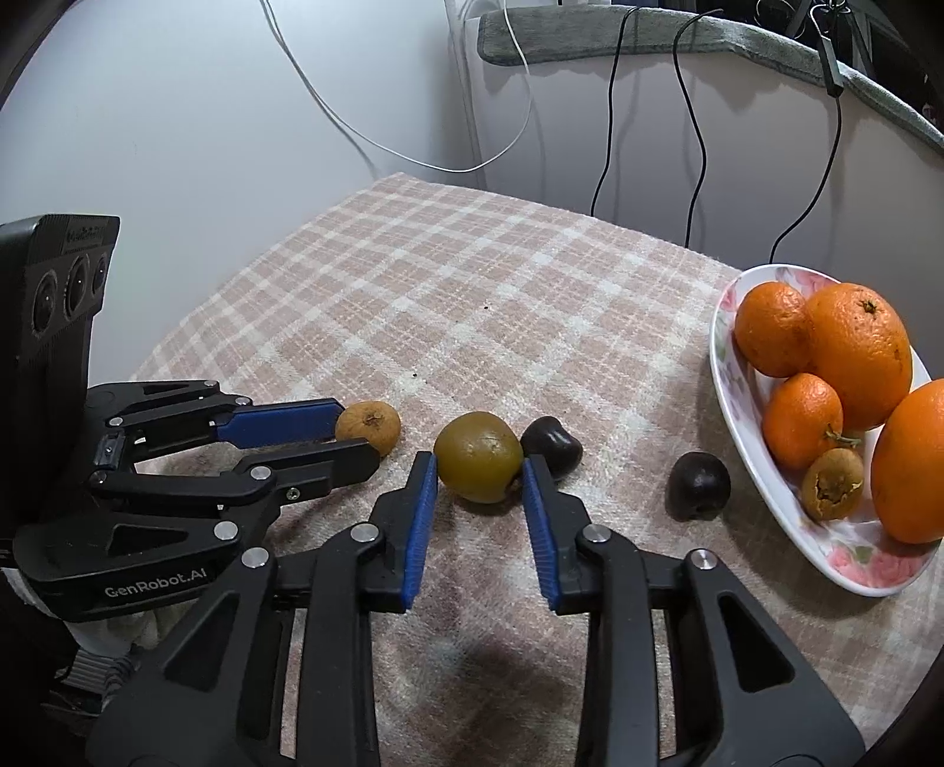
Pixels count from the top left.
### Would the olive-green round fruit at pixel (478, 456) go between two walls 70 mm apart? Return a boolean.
true

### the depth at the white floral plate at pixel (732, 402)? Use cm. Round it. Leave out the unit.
11

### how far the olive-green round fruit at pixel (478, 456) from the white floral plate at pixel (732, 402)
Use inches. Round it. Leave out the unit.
4

